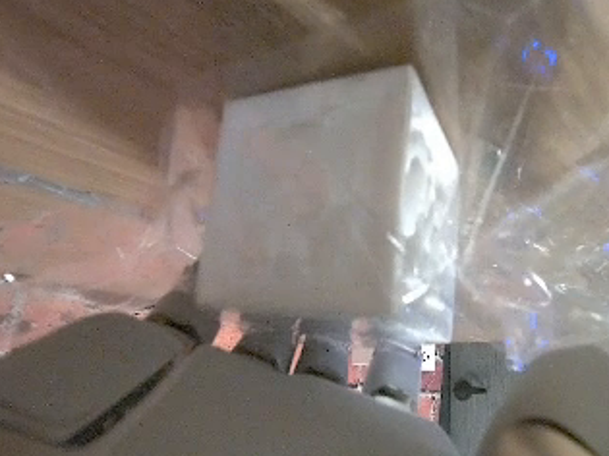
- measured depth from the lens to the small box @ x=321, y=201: 9.1 cm
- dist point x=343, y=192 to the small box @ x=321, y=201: 0.5 cm
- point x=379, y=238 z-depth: 8.2 cm
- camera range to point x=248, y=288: 9.5 cm
